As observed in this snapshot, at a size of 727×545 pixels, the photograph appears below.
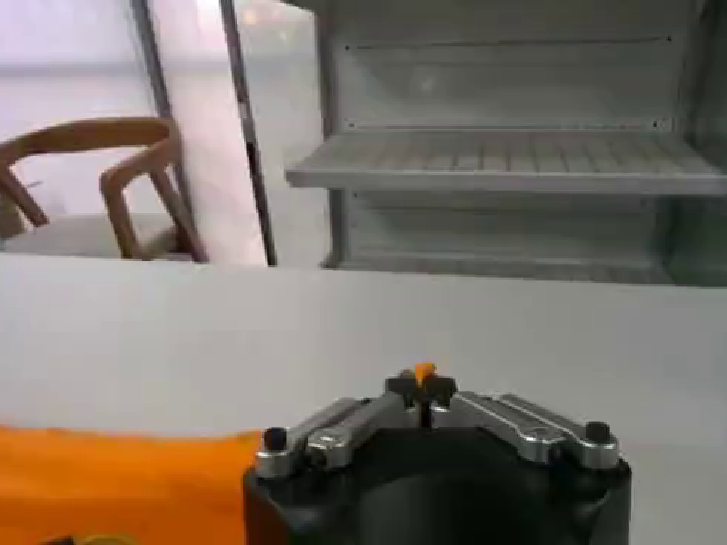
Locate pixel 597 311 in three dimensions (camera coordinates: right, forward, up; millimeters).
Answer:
(197, 396, -33)

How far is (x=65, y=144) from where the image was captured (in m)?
1.681

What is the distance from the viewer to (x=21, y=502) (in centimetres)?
27.1

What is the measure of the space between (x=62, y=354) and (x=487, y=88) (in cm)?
113.3

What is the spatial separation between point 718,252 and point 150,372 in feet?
3.492

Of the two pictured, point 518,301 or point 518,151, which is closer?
point 518,301

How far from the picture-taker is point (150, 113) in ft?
6.001

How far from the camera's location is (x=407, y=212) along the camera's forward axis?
1.409 m

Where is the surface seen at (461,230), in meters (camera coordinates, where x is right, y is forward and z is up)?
(0.281, 1.386, 0.120)

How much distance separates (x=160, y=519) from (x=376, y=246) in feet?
4.115

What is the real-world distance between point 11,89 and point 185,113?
71.9cm

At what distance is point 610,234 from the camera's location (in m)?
1.271

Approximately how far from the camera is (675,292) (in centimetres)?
41.1

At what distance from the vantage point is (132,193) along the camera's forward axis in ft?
6.388

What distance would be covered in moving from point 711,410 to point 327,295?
313 millimetres

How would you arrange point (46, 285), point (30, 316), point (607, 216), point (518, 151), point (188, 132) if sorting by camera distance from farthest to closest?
1. point (188, 132)
2. point (607, 216)
3. point (518, 151)
4. point (46, 285)
5. point (30, 316)

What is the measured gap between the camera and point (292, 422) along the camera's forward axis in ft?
1.038

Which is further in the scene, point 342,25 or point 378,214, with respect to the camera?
point 378,214

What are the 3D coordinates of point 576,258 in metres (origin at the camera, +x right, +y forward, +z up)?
(0.598, 1.325, 0.040)

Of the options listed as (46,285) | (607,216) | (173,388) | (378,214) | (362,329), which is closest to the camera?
(173,388)

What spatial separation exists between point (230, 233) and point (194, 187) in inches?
8.26

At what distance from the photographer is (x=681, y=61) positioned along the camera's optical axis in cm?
108.9

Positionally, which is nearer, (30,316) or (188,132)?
(30,316)
